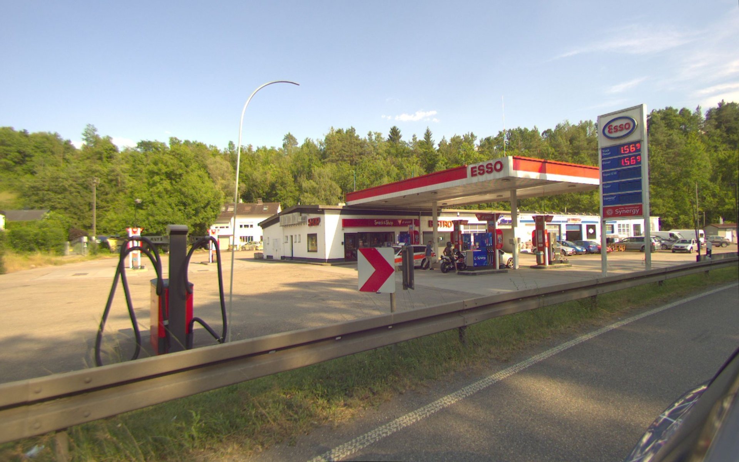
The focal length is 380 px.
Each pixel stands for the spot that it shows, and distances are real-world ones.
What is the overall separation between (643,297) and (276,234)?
33.6m

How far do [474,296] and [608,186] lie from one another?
8814 mm

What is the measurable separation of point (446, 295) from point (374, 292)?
2.59m

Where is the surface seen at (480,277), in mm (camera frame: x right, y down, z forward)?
(5591, 2357, 18479)

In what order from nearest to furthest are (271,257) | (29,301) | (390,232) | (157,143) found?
(29,301), (390,232), (271,257), (157,143)

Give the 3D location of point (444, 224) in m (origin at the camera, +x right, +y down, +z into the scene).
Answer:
(7.45, -0.20, 35.56)

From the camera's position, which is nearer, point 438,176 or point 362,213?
point 438,176

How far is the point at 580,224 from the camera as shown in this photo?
4816 cm

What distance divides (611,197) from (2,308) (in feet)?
74.2

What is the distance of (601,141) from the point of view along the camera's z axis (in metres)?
16.8

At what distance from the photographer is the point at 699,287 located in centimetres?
965

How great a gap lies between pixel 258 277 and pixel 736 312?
725 inches

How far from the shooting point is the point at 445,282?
1653 centimetres

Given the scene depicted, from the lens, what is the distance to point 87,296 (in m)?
14.2

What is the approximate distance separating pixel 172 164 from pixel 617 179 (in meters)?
59.2

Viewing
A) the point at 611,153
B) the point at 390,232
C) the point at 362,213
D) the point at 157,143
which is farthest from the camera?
the point at 157,143

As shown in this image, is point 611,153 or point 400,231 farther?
point 400,231

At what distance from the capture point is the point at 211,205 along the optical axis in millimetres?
68713

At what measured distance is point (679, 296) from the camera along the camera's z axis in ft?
27.9

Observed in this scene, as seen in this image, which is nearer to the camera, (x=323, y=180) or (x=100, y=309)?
(x=100, y=309)

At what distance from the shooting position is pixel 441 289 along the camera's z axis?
14326mm

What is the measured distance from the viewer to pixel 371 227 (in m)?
31.2

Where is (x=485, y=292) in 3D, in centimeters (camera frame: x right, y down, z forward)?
(420, 221, 1325)
